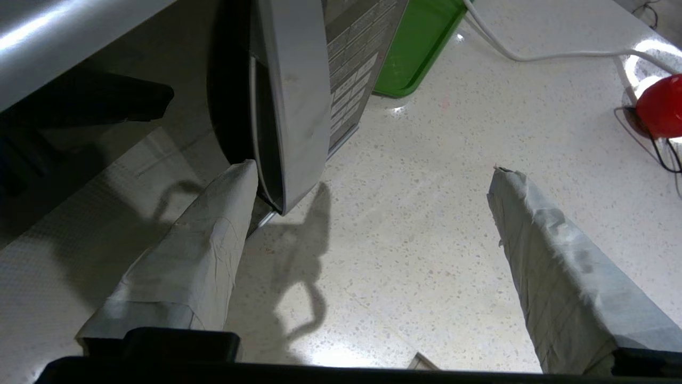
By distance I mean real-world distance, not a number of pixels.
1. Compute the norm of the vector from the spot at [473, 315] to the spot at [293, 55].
0.324 meters or so.
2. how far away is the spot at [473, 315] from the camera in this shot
0.345 meters.
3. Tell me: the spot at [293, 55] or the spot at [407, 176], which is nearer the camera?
It's the spot at [293, 55].
